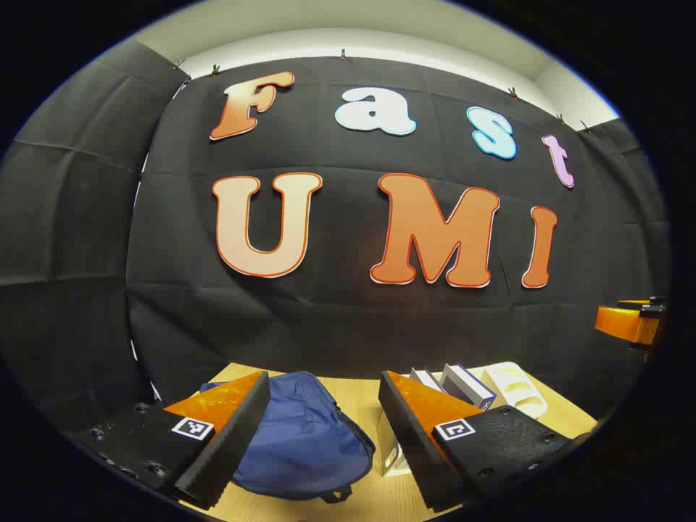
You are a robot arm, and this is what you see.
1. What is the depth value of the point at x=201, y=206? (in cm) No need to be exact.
55 centimeters
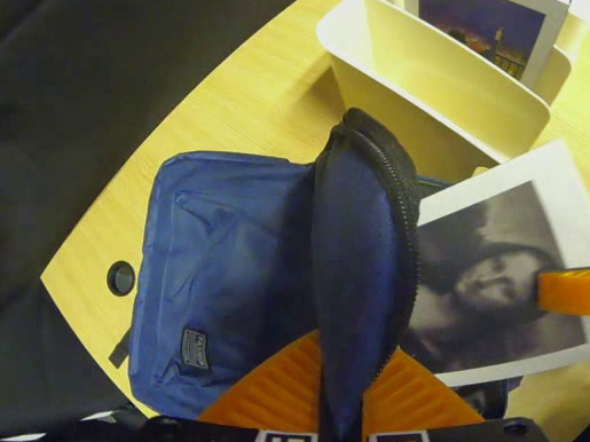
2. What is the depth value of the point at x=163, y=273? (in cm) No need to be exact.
35 centimeters
